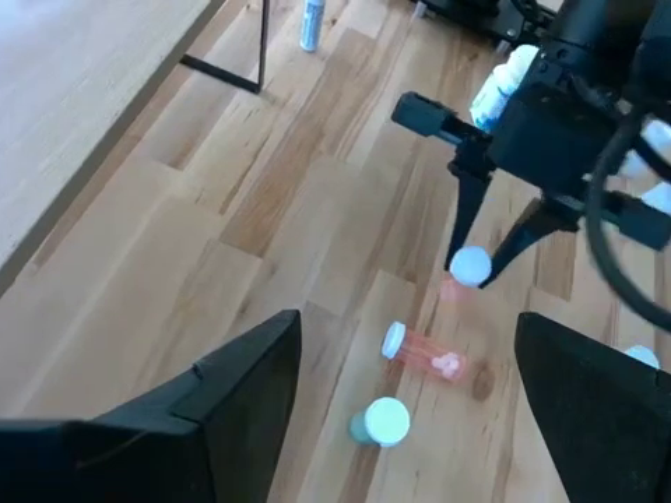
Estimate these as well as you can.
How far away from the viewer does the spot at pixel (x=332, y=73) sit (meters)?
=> 0.456 m
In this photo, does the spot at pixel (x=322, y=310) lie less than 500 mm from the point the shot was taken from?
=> yes
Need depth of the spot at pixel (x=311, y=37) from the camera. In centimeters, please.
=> 45.1 cm
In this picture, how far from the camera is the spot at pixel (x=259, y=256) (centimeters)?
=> 36.0 cm
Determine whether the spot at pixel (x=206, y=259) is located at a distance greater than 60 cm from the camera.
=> no
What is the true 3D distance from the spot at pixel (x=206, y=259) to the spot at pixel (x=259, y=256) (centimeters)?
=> 3.9 cm
